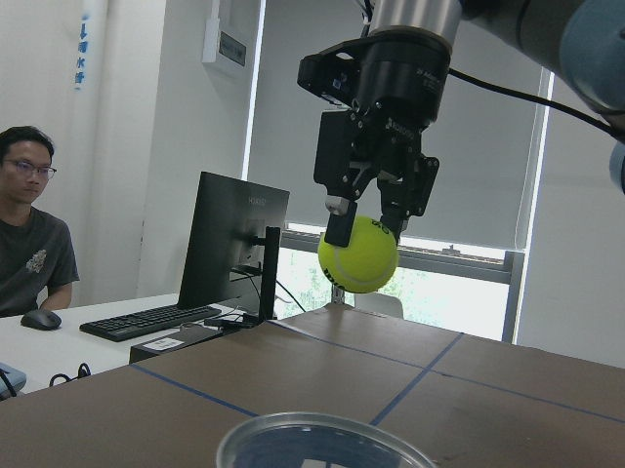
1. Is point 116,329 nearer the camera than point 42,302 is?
yes
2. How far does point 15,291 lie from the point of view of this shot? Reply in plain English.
Looks like 5 feet.
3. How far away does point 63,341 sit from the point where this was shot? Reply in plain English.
Its depth is about 4 feet.
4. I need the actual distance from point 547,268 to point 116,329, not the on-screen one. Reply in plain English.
Roughly 7 feet.
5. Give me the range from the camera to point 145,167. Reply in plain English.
About 7 feet.
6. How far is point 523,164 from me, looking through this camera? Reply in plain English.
Roughly 8 feet from the viewpoint.
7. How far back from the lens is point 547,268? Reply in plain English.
7 feet or so.
